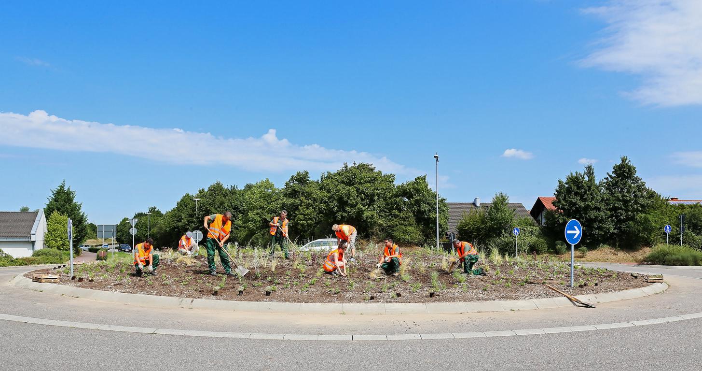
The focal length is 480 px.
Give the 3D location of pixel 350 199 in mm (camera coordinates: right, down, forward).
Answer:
(-76, 1118, 37875)

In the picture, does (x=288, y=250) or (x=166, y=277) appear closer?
(x=166, y=277)

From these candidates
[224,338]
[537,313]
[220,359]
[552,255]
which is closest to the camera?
[220,359]

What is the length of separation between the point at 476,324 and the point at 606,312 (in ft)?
10.6

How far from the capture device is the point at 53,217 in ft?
175

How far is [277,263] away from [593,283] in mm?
8526

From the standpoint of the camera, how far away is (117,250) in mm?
73812

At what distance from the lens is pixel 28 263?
102 feet

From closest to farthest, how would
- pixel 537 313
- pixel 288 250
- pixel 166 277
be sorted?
pixel 537 313, pixel 166 277, pixel 288 250

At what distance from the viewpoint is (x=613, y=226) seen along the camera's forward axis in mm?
37031

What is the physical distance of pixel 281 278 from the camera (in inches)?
457

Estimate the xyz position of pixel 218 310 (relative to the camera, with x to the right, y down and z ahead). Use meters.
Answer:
(-2.63, 2.47, 9.56)

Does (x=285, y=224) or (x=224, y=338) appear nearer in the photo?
(x=224, y=338)

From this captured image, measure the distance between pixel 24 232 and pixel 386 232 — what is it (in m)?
36.7

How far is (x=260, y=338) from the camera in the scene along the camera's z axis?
721cm

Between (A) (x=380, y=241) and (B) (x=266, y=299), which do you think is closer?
(B) (x=266, y=299)

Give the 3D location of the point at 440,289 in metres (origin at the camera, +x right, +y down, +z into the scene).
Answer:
(2.04, 2.35, 10.96)

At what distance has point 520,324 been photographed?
8406 mm

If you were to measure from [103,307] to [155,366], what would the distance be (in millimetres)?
5070

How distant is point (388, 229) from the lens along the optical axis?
130 feet

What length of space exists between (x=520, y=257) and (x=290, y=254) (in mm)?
8182

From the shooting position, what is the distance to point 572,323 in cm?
846

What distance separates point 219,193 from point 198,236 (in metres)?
29.0
